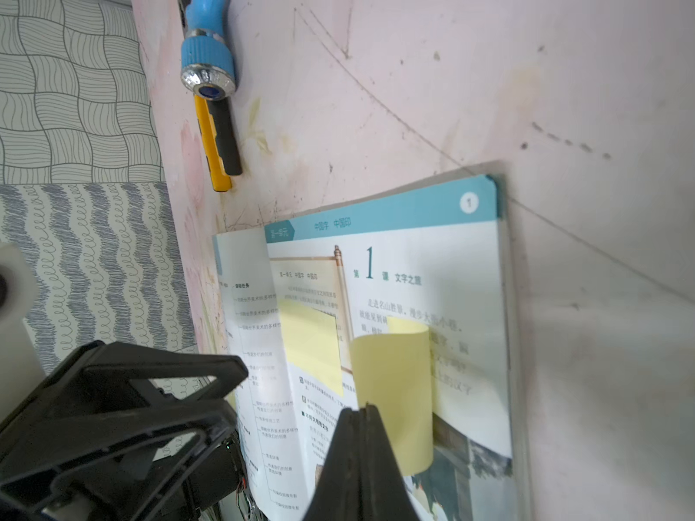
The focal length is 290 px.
1. Tell me how far into the scene the spot at x=366, y=300 sits, measured from the camera. In meters, please. No need to be exact.
It's 0.15 m away.
2. Please tell me the depth of the spot at x=498, y=189 as seen from the camera. In meters, please. No need to be exact.
Close to 0.09 m.
3. camera to the yellow sticky note near x=394, y=387 distance pls
In meters, please. No need to be exact.
That's 0.11 m.
4. Give an estimate of the distance between the spot at x=328, y=363 and the yellow sticky note near x=394, y=387. In meters, please. No need to be exact.
Roughly 0.08 m.
5. Where along the depth axis is the spot at x=662, y=236, counting from the camera in meters? No need to be exact.
Depth: 0.07 m.
6. Guess how far the spot at x=179, y=26 is from the lens. In meters, please. No need to be exact.
Around 0.35 m.
7. I want to know how far the spot at x=328, y=363 is from the camera. In meters, please. No need to be exact.
The spot at x=328, y=363 sits about 0.19 m away.
